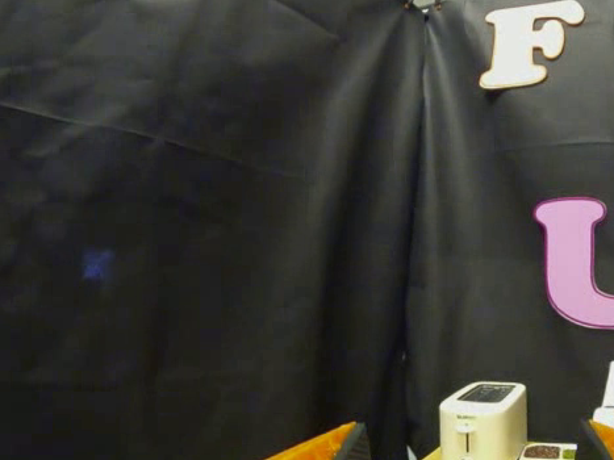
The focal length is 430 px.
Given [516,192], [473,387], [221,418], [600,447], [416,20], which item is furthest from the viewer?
[416,20]

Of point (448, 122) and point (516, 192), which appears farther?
point (448, 122)

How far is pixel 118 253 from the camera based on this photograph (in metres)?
0.521

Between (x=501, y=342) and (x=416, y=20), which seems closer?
(x=501, y=342)

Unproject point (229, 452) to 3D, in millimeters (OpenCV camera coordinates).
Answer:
(-154, 372, 565)

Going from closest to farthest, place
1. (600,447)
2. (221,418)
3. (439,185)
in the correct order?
(600,447) < (221,418) < (439,185)

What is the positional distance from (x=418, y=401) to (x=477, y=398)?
276mm

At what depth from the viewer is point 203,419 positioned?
0.554 metres

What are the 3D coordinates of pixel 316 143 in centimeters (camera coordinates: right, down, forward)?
(1.1, -17.9, 77.4)

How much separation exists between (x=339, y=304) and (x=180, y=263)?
33.8 centimetres

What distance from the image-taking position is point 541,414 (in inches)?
26.78

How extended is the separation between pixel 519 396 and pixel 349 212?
0.511 meters

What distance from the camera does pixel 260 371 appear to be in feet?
2.085

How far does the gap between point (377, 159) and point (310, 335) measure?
0.455m

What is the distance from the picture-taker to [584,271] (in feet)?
2.126

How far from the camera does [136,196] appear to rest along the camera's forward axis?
1.784 feet

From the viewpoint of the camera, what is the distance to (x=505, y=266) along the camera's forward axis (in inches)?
30.90

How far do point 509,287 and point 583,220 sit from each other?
8.67 inches

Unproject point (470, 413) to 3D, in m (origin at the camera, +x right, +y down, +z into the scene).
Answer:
(0.230, 0.328, 0.561)

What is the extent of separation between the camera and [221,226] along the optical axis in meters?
0.631

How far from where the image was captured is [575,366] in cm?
64.7

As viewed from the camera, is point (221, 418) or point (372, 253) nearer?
point (221, 418)

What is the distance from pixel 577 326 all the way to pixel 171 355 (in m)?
0.707
